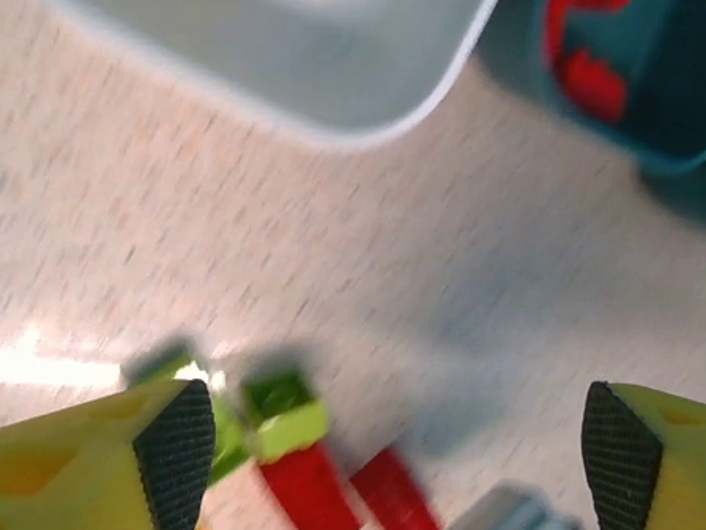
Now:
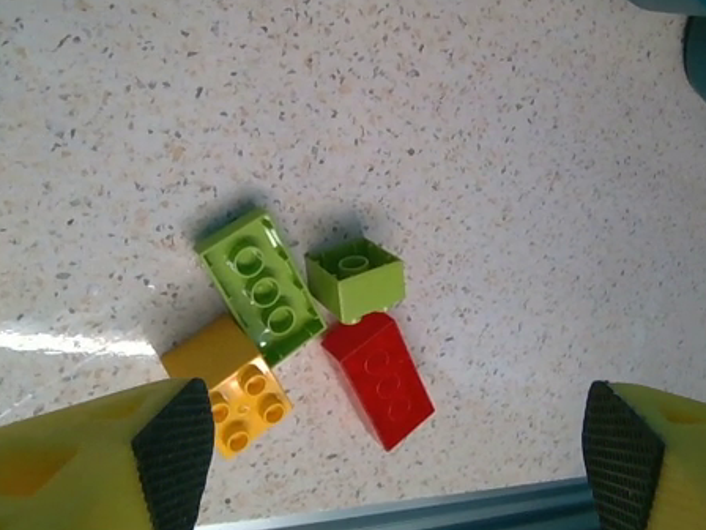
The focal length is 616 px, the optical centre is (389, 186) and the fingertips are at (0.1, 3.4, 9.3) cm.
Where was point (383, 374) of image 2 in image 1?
[312, 493]
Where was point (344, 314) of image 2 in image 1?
[269, 448]
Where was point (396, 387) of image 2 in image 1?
[324, 504]
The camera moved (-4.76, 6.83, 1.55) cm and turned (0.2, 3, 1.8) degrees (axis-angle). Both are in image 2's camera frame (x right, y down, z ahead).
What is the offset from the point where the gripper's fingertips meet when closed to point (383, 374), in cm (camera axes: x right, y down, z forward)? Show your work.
In image 1: (312, 493)
Lens distortion: small
Without the rotation = (312, 493) rotated by (-0.2, -3, -1.8) degrees = (289, 501)
Parallax in y = 501 - 374 = 127 px
Pixels from centre = 501 - 186 = 315 px
Depth = (focal length * move down - pixels from centre * move ahead) / parallax = (616 * 6.83 - 315 * 1.55) / 127 = (4207.28 - 488.25) / 127 = 3719.03 / 127 = 29.3 cm
Right of the camera = (x - centre x) * depth / focal length = (383 - 389) * 29.3 / 616 = -0.3 cm
Down from the camera = (y - centre y) * depth / focal length = (374 - 186) * 29.3 / 616 = 8.9 cm
Offset = (right, down, depth) - fingertips = (-0.3, 8.9, 29.3) - (0.1, 3.4, 9.3) = (-0.4, 5.5, 20.0) cm
Between the fingers? no
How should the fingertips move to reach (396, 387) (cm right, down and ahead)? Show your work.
In image 1: (324, 504)
Lens distortion: small
Without the rotation = (324, 504) rotated by (-0.2, -3, -1.8) degrees = (301, 511)
Parallax in y = 511 - 387 = 124 px
Pixels from centre = 511 - 186 = 325 px
Depth = (focal length * move down - pixels from centre * move ahead) / parallax = (616 * 6.83 - 325 * 1.55) / 124 = (4207.28 - 503.75) / 124 = 3703.53 / 124 = 29.9 cm
Right of the camera = (x - centre x) * depth / focal length = (396 - 389) * 29.9 / 616 = 0.3 cm
Down from the camera = (y - centre y) * depth / focal length = (387 - 186) * 29.9 / 616 = 9.8 cm
Offset = (right, down, depth) - fingertips = (0.3, 9.8, 29.9) - (0.1, 3.4, 9.3) = (0.2, 6.4, 20.6) cm
Between the fingers? no
